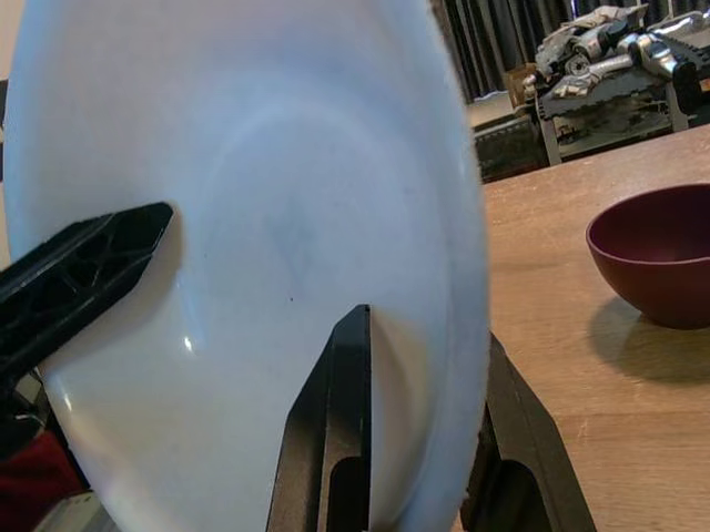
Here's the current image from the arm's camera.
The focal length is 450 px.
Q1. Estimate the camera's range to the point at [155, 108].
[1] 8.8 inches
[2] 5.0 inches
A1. [2]

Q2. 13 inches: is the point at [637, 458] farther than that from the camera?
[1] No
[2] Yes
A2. [1]

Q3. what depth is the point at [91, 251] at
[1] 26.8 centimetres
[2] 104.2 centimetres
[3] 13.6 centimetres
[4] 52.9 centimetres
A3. [3]

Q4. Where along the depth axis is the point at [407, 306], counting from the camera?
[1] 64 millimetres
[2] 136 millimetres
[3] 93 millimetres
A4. [3]

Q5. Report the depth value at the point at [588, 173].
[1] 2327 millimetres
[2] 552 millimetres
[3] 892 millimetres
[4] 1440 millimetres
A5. [2]

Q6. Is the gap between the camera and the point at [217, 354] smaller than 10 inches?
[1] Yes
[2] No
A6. [1]

